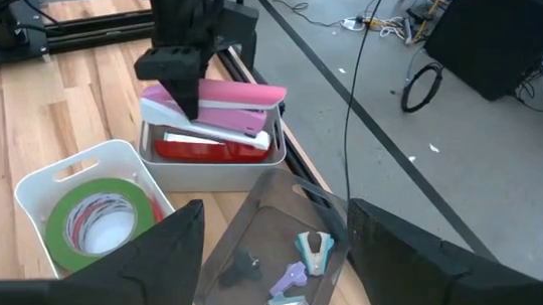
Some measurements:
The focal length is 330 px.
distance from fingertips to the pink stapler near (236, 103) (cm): 28.6
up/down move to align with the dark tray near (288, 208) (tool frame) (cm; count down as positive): 18.1
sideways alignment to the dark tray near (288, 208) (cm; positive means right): 4.5
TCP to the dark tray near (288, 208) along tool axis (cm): 32.0
